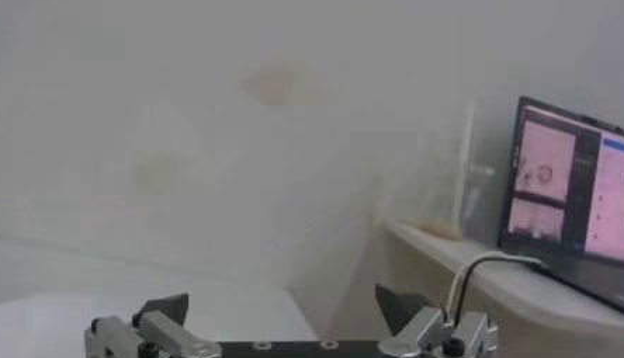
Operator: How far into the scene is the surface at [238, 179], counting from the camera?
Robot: 72.3 cm, roughly.
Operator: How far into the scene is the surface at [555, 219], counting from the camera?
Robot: 81.2 cm, roughly.
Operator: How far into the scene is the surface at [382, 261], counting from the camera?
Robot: 83.1 cm, roughly.
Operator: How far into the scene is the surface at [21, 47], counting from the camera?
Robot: 60.3 cm, roughly.
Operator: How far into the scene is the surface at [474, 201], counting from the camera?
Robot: 75.6 cm, roughly.
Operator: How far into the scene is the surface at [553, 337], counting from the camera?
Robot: 94.8 cm, roughly.
